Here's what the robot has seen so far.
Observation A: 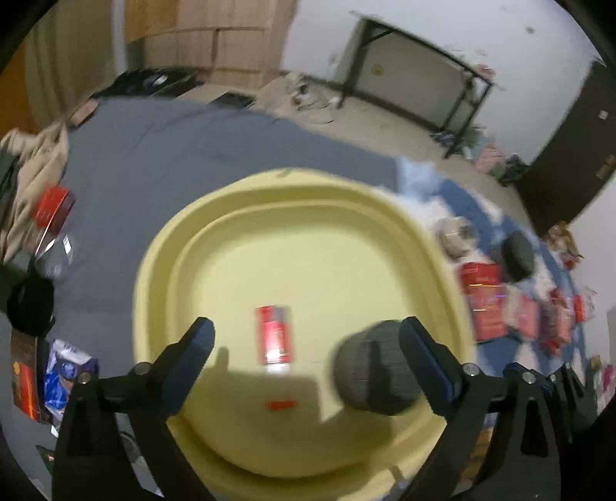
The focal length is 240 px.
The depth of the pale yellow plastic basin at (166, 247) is 156 millimetres.
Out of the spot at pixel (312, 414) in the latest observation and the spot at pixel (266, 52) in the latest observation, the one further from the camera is the spot at pixel (266, 52) in the latest observation.
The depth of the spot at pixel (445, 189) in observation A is 294 millimetres.
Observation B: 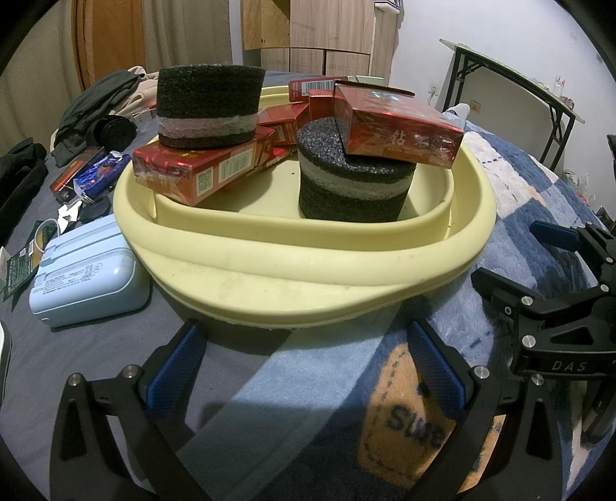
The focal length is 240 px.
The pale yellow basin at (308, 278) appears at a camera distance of 77 millimetres.
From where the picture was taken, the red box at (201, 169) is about 104 millimetres away.
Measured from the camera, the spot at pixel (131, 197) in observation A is 198 millimetres away.
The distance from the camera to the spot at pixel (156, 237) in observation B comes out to 86 millimetres.
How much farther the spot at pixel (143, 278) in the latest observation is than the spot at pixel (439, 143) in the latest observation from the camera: 22 millimetres.
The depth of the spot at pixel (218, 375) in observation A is 147 millimetres.
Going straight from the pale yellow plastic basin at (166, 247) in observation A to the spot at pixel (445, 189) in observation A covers 349 millimetres.
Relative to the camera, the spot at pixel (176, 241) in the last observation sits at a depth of 84 millimetres.
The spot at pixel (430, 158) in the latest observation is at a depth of 93 millimetres.
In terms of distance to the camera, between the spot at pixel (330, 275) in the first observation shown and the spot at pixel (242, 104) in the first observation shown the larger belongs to the spot at pixel (242, 104) in the first observation shown.
